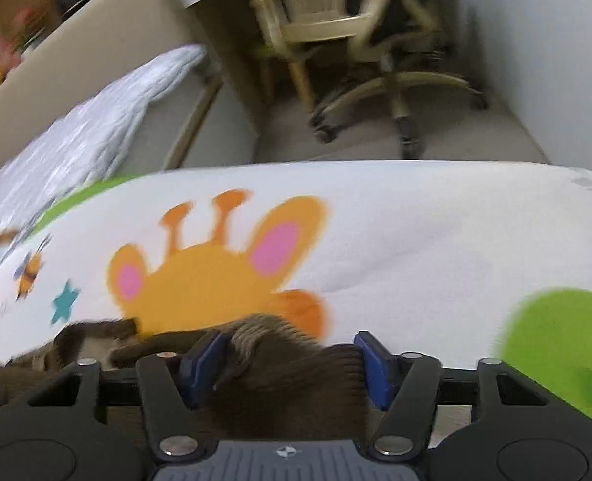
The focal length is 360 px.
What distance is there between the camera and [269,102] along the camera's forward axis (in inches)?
60.13

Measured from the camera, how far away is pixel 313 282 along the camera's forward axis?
0.631 ft

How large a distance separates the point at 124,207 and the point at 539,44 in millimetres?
899

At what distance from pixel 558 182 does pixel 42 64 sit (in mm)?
1553

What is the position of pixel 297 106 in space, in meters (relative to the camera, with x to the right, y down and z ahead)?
(0.007, -0.555, 1.456)

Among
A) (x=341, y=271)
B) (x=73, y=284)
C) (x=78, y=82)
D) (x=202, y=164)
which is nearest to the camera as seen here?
(x=341, y=271)

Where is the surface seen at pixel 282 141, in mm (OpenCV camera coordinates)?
(-50, -362, 1318)

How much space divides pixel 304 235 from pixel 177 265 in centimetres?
9.2

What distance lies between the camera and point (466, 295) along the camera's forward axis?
0.157 meters

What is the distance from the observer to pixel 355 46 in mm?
784

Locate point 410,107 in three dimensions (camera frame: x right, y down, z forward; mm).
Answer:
(387, -454, 1149)

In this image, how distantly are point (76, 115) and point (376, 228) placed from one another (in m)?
1.177

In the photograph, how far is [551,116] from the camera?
707 millimetres

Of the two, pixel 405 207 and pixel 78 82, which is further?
pixel 78 82

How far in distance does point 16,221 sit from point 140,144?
312 millimetres

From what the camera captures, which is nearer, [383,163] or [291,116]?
[383,163]

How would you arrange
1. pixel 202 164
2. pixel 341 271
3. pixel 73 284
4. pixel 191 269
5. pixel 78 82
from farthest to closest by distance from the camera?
pixel 78 82 > pixel 202 164 > pixel 73 284 > pixel 191 269 > pixel 341 271

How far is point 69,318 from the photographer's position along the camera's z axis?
0.266 m

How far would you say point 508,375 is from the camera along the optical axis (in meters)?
0.079

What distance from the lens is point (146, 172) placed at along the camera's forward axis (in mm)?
720

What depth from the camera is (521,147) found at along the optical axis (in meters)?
0.863

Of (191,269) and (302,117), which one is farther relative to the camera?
(302,117)

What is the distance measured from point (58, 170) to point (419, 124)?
39.78 inches
